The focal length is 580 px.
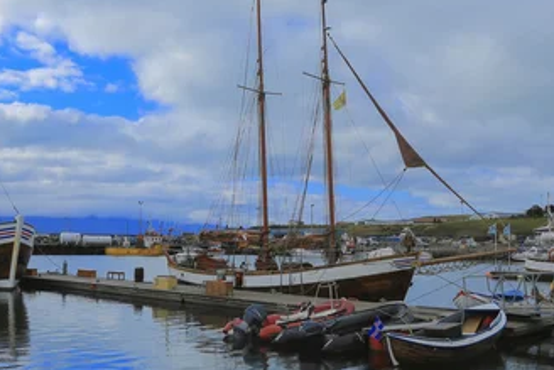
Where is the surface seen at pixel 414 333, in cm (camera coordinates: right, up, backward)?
(511, -555, -2165)

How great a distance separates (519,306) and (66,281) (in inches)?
1399

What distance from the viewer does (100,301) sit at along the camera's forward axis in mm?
41804

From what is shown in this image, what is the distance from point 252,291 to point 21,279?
963 inches

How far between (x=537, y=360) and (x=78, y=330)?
20.9 meters

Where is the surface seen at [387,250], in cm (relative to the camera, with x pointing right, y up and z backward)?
(667, -400, -3506)

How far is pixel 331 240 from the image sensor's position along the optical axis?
37.6 metres

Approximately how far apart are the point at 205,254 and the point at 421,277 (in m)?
37.3

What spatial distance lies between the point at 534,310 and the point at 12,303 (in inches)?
1290

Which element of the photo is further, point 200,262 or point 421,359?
point 200,262

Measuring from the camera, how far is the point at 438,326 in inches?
858

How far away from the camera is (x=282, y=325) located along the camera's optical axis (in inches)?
960

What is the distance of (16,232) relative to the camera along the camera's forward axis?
150 feet

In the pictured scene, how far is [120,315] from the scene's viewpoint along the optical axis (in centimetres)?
3467

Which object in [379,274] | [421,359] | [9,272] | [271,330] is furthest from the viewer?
[9,272]

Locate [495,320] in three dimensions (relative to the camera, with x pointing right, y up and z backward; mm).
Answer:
(8637, -5358, -23052)

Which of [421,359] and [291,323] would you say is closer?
[421,359]

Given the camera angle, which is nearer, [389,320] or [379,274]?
[389,320]

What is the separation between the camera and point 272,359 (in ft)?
72.2

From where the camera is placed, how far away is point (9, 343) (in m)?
24.6

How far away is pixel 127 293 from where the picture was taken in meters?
42.1

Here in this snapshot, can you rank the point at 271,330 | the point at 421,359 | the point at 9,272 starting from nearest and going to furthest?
the point at 421,359 → the point at 271,330 → the point at 9,272

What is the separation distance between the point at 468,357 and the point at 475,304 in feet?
14.5
